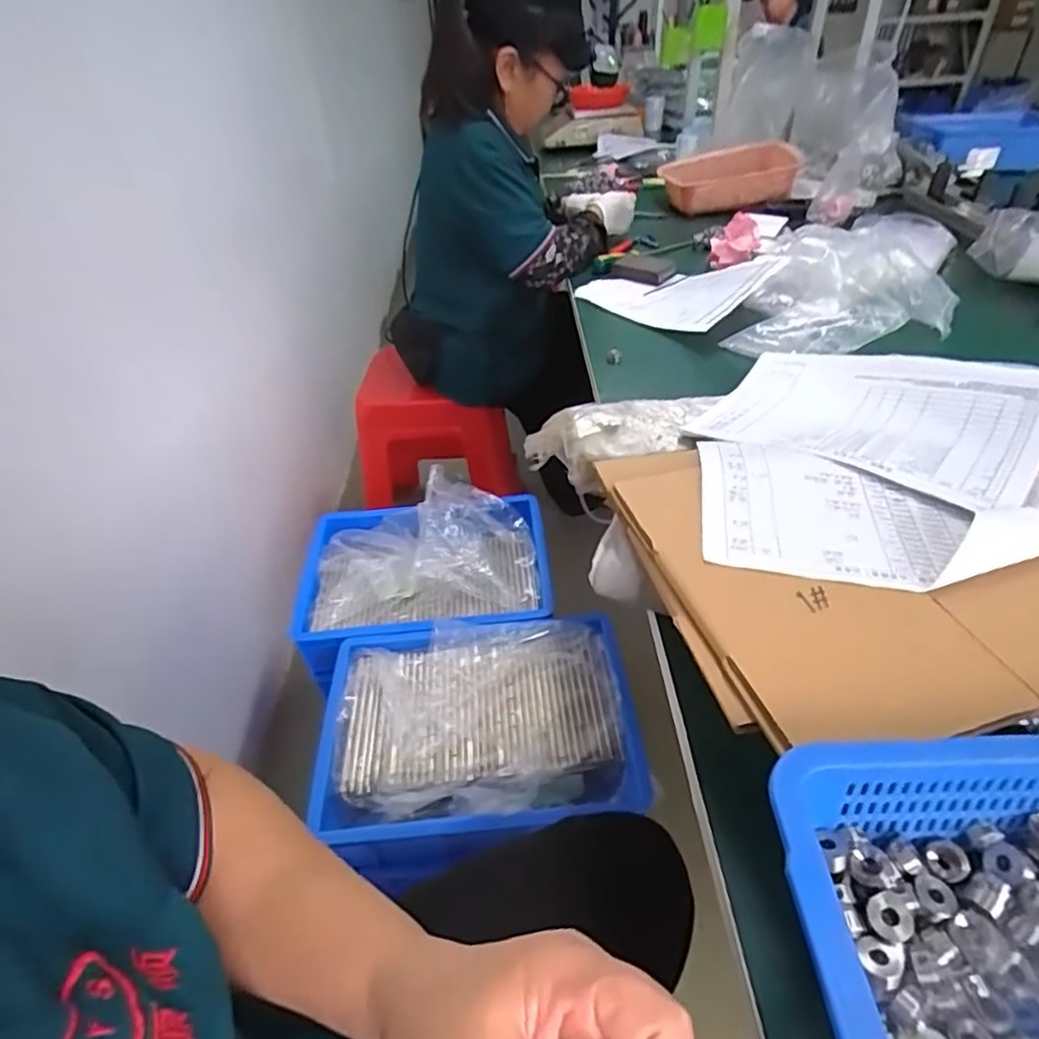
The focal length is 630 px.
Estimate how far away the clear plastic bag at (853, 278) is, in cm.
90.4
